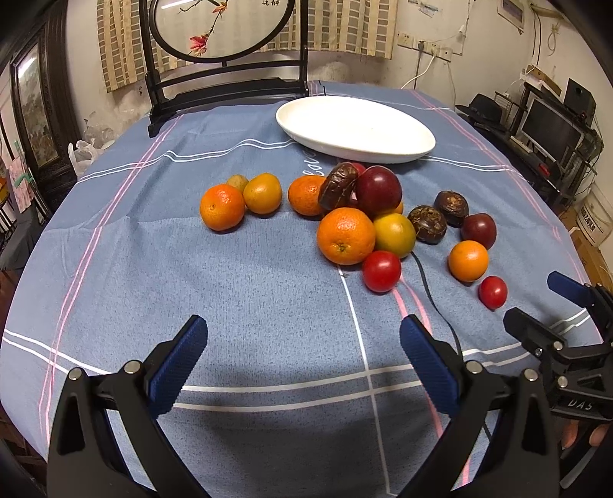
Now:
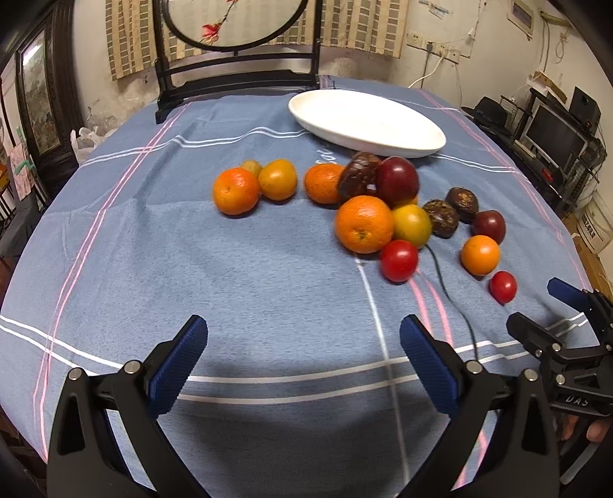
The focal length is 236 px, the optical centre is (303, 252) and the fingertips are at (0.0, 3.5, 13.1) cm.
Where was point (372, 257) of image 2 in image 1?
[355, 268]
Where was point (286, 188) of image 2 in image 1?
[270, 202]
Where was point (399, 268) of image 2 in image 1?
[381, 278]
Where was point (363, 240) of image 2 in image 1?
[343, 253]
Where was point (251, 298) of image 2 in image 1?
[237, 312]
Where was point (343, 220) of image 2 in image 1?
[323, 234]
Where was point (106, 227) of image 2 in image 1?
[102, 245]
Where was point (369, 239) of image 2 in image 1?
[349, 252]
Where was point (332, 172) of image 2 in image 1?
[314, 185]
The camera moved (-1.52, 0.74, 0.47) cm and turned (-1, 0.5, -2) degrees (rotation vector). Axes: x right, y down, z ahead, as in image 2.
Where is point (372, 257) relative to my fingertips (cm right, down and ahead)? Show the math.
Same point in image 1: (355, 268)
Lens distortion: small
Corrected for the turn = (355, 268) rotated by (1, -0.5, 2) degrees = (352, 266)
Shift in x = 352 - 372 = -20 px
Pixels from centre = 352 - 303 = 49 px
Depth = (focal length · move right - pixels from centre · move ahead) / shift = (236 · (-1.52) - 49 · 0.47) / (-20) = (-358.72 - 23.03) / (-20) = -381.75 / (-20) = 19.1 cm
Right of the camera ≈ 5.8 cm
Down from the camera ≈ 0.4 cm
From the fingertips = (right, down, depth) - fingertips = (5.8, 0.4, 19.1) - (0.0, 3.5, 13.1) = (5.8, -3.1, 6.0) cm
Would closing now pinch that exact spot? no
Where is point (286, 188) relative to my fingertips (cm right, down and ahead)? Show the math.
Same point in image 1: (270, 202)
Lens distortion: small
Corrected for the turn = (270, 202) rotated by (1, -0.5, 2) degrees = (270, 196)
Shift in x = 270 - 286 = -16 px
Pixels from centre = 270 - 303 = -33 px
Depth = (focal length · move right - pixels from centre · move ahead) / shift = (236 · (-1.52) - (-33) · 0.47) / (-16) = (-358.72 - (-15.51)) / (-16) = -343.21 / (-16) = 21.5 cm
Right of the camera ≈ -1.6 cm
Down from the camera ≈ -6.0 cm
From the fingertips = (right, down, depth) - fingertips = (-1.6, -6.0, 21.5) - (0.0, 3.5, 13.1) = (-1.6, -9.5, 8.4) cm
Would closing now pinch that exact spot? no
